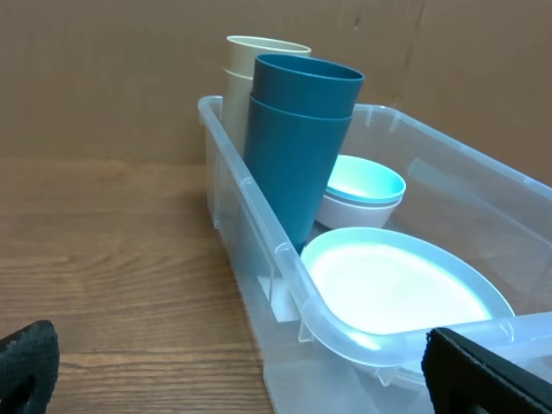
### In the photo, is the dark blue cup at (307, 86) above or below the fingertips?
Above.

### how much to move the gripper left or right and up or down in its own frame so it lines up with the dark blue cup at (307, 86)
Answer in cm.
4.6 to the right; 3.2 up

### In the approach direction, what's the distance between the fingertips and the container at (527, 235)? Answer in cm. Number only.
22.3

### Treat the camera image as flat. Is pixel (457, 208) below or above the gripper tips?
Above.

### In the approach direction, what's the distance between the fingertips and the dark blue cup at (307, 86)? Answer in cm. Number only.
21.1

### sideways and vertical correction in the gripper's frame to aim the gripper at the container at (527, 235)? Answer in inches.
10.2 to the right; 3.9 down

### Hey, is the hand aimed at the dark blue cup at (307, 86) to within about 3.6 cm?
No.

